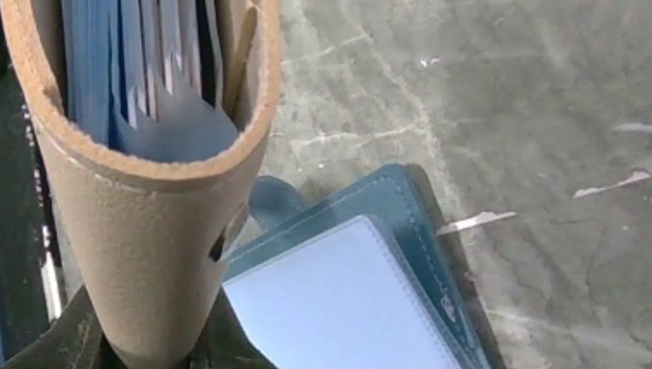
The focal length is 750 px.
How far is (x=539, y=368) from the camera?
0.212 meters

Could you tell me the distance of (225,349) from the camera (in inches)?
3.99

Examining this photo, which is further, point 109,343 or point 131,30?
point 109,343

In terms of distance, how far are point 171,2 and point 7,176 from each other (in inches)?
12.95

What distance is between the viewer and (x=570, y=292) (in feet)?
0.683

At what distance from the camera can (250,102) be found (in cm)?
7.4

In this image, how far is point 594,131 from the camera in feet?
0.673

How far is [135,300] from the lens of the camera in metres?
0.086

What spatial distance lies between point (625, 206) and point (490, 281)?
40mm

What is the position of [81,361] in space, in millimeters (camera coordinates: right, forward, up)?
(-31, 93, -23)

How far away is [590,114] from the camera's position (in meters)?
0.205

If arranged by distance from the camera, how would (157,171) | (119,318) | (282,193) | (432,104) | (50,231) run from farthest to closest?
(50,231)
(282,193)
(432,104)
(119,318)
(157,171)

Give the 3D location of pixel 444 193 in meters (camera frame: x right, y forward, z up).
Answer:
(0.033, 0.229, -0.003)

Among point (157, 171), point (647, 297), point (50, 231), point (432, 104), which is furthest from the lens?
point (50, 231)

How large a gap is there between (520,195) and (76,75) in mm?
162

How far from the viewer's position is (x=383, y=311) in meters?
0.219

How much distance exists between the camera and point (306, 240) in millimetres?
226

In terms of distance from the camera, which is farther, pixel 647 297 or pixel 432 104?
pixel 432 104

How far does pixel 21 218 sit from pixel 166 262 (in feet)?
1.049

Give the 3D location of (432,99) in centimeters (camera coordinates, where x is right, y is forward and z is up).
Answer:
(3.0, 23.1, 2.5)

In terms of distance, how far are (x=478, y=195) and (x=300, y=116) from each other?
0.069 metres

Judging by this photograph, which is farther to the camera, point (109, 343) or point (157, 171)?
point (109, 343)
